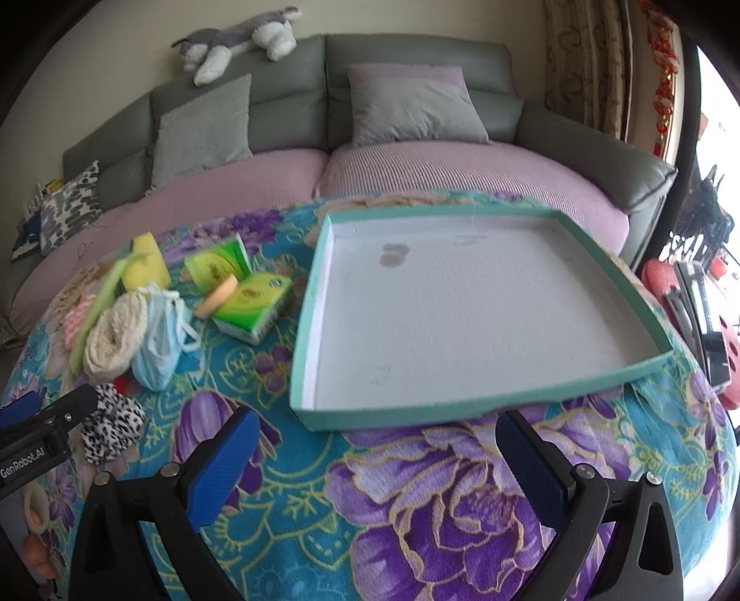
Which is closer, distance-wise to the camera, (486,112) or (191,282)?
(191,282)

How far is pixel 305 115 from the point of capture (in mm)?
760

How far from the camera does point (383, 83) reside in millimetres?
619

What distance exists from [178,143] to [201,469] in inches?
40.95

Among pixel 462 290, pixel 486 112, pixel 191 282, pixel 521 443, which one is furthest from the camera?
pixel 486 112

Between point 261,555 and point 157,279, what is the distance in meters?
0.265

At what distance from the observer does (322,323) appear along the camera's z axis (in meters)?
0.224

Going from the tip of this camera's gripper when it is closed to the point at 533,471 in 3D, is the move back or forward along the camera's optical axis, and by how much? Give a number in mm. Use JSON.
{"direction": "back", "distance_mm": 56}

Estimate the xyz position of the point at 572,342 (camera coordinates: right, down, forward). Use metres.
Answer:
(0.157, 0.013, 0.188)

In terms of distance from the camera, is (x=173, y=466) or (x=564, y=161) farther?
(x=564, y=161)

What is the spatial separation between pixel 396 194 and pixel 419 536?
42.6 centimetres

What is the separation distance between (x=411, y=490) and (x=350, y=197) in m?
0.396

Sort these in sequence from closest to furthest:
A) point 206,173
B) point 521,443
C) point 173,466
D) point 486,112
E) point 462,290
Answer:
point 173,466
point 521,443
point 462,290
point 206,173
point 486,112

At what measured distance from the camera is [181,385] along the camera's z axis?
7.58 inches

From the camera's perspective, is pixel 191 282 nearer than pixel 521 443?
No

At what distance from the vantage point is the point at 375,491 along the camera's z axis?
14.0 centimetres

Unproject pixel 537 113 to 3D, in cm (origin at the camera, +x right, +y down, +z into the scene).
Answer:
(62.9, -82.6, 73.5)

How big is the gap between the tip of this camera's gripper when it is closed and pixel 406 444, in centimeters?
4.9

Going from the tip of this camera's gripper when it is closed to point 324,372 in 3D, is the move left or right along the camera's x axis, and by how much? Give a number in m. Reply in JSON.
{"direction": "left", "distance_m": 0.036}

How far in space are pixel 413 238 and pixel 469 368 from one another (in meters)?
0.168

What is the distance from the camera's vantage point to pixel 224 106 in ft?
2.063

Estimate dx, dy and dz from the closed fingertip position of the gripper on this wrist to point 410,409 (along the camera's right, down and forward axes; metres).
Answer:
(0.017, 0.007, 0.016)

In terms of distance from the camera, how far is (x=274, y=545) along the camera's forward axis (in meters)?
0.116

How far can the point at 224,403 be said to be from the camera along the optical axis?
7.19 inches

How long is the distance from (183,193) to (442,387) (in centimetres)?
73.4

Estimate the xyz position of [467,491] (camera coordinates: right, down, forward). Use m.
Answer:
(0.052, 0.094, 0.136)

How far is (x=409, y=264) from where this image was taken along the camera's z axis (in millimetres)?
267
